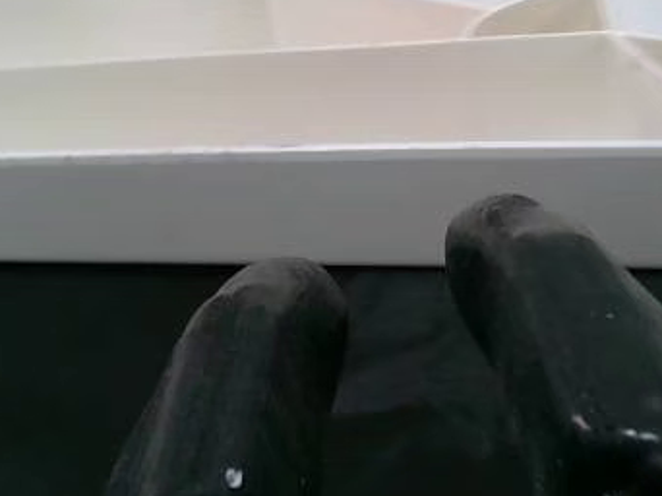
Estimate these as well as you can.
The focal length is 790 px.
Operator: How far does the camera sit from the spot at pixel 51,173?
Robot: 165mm.
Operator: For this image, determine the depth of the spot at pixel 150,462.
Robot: 64mm.
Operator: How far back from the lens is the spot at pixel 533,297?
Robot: 70mm.
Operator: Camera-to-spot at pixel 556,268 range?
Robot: 73mm.
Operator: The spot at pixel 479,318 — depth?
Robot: 86mm.
